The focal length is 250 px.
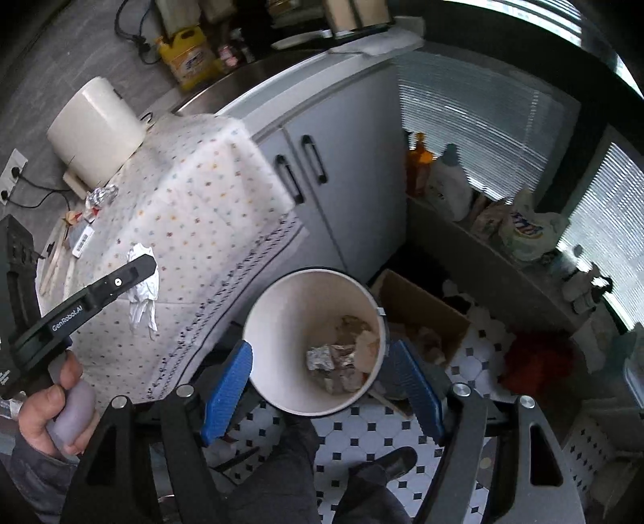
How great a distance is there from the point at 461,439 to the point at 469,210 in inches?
30.79

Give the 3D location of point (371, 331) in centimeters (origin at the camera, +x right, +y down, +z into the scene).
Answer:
(11.3, 12.4, 54.2)

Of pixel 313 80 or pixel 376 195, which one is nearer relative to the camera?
pixel 313 80

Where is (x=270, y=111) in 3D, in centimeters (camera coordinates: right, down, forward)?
(-7.5, -24.2, 29.9)

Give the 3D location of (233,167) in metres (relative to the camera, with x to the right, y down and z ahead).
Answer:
(-0.124, -0.153, 0.308)

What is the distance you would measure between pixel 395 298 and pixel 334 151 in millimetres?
473

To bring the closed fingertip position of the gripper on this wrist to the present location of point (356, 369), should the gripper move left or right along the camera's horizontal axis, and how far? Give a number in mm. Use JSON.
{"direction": "right", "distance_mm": 76}

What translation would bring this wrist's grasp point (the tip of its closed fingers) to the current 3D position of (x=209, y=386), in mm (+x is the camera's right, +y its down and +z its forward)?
(-42, 4, -51)

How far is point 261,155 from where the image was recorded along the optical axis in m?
0.32

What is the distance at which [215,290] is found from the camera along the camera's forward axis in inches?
17.08

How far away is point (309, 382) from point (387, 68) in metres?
0.72

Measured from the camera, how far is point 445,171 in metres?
0.60

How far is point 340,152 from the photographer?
462 mm

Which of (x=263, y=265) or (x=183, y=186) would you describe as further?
(x=263, y=265)

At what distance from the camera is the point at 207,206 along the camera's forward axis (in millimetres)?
317

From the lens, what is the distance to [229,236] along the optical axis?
376 millimetres

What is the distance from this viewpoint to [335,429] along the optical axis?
88.5 cm

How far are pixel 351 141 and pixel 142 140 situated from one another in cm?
50.4

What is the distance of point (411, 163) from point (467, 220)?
0.25 m

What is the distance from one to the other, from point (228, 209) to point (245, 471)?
1.19m

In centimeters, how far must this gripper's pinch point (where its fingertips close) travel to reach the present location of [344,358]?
43.3

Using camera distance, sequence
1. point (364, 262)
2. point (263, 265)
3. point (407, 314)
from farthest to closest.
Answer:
point (364, 262) > point (407, 314) > point (263, 265)

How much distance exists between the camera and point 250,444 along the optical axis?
3.063 ft

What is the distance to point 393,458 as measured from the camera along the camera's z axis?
28.36 inches

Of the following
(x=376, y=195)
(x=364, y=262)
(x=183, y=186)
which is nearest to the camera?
(x=183, y=186)

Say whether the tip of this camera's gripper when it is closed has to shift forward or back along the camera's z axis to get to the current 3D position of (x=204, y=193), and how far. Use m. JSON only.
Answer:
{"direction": "forward", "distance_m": 0.172}
